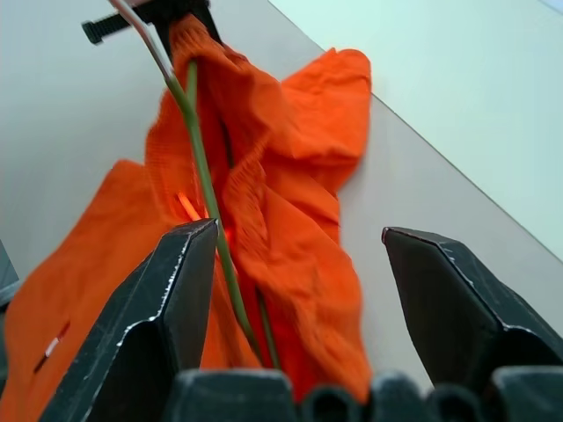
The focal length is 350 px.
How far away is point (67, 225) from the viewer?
300 mm

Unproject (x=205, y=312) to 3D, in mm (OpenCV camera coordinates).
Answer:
(-17, 24, 83)

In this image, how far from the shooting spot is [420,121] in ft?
1.12

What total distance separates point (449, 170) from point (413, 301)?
26.7 cm

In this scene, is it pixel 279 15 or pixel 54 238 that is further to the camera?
pixel 279 15

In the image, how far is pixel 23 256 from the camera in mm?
285

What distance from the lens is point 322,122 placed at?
1.042 ft

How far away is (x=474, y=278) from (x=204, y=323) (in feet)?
0.19

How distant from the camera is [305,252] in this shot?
0.24 m

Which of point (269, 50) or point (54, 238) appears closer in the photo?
point (54, 238)

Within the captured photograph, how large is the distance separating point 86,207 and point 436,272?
12.30 inches

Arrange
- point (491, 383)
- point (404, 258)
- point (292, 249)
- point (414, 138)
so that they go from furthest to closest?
point (414, 138), point (292, 249), point (404, 258), point (491, 383)

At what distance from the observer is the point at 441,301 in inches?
2.85

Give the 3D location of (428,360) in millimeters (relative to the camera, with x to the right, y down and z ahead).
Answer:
(34, 34, 78)

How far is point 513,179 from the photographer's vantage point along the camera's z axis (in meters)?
0.30

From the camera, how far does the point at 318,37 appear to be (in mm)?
416

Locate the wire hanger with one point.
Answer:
(206, 188)

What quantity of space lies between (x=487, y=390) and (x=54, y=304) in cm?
30.1
